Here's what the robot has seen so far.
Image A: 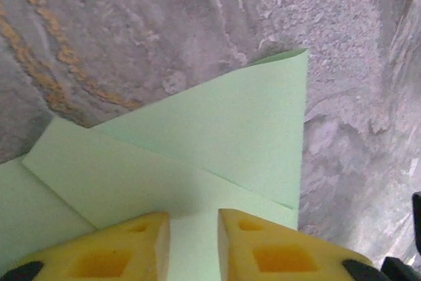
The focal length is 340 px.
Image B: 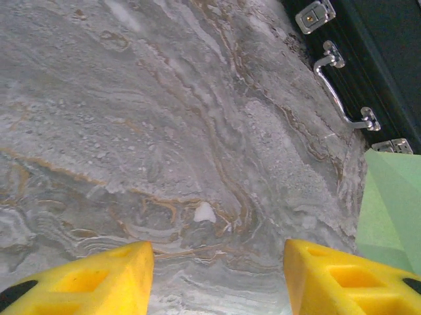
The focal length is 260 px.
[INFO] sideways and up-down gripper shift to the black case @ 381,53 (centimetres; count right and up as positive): [18, 6]
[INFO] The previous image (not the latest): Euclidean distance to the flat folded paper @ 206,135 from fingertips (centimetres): 3
